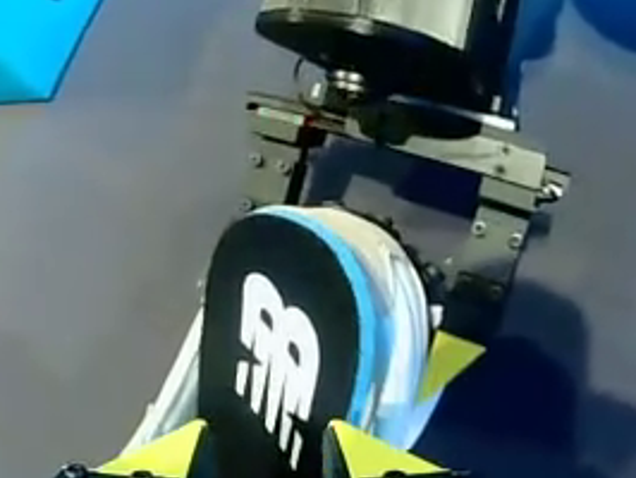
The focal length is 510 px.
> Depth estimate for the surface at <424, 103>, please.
17.3cm
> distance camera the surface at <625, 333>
20.6cm
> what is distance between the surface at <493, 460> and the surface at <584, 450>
4.4cm
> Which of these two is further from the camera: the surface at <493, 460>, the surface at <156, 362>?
The surface at <156, 362>
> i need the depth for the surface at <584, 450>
19.6cm
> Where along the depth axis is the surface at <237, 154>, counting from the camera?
30.0cm
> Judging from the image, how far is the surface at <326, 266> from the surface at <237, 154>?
18.5cm
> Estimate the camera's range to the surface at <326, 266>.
13.2cm
